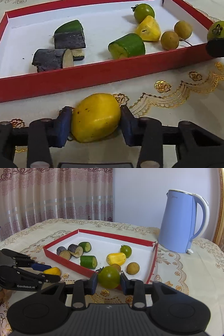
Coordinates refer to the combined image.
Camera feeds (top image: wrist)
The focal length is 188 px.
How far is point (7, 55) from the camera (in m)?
0.252
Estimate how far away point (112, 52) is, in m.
0.219
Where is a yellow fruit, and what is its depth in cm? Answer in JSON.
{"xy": [95, 117], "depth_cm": 13.2}
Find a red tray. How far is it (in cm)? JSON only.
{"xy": [71, 78], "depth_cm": 18.1}
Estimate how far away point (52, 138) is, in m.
0.099
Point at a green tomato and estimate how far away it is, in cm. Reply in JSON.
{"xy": [143, 12], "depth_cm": 28.9}
